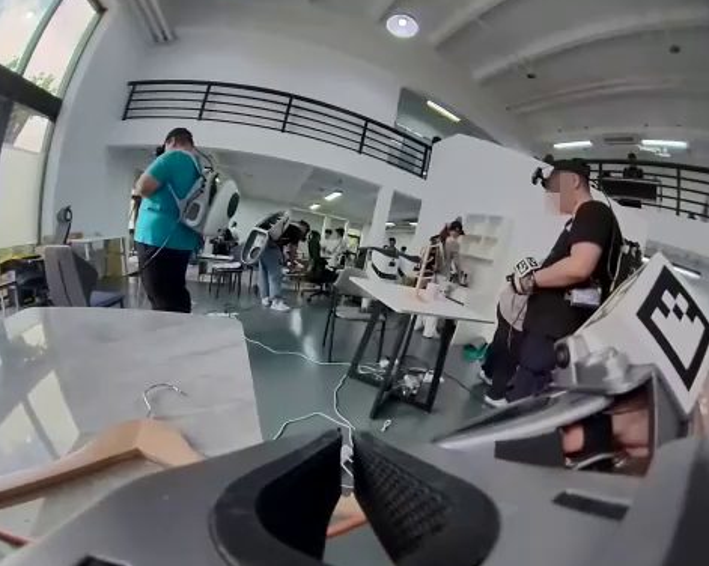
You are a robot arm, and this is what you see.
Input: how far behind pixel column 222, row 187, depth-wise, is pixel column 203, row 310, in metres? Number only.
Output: 1.07
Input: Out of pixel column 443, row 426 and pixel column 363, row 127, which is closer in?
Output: pixel column 443, row 426
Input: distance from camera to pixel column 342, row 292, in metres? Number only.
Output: 2.03
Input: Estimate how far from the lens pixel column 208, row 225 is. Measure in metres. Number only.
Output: 1.36
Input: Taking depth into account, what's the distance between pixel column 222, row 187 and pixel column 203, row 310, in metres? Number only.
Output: 1.73
